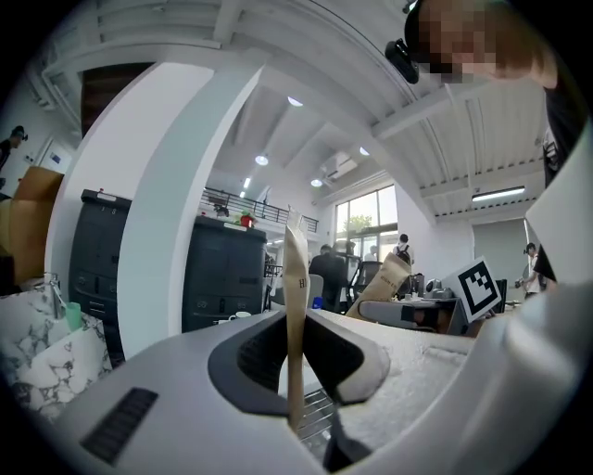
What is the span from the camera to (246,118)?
376.1 centimetres

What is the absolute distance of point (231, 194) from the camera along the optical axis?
5914 mm

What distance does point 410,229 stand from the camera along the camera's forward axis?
4.062 metres

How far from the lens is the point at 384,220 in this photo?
5.075 meters

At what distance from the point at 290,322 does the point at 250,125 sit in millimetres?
6004

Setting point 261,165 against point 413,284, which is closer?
point 413,284

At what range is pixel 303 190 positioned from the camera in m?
7.146

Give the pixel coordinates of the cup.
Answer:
[240, 315]

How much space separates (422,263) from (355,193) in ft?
13.284

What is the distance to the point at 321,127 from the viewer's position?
391.3 centimetres

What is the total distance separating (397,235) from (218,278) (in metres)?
5.758

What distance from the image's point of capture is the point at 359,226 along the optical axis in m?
5.973

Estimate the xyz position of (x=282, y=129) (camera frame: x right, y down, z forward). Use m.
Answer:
(-0.481, -3.843, 4.220)

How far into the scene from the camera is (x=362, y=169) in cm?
506.0

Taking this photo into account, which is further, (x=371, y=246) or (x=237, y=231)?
(x=371, y=246)

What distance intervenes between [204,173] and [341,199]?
6.997m

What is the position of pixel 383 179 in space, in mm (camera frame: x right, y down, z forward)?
(3426, -2289, 4737)

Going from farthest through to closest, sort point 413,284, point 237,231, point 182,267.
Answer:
point 413,284 > point 237,231 > point 182,267
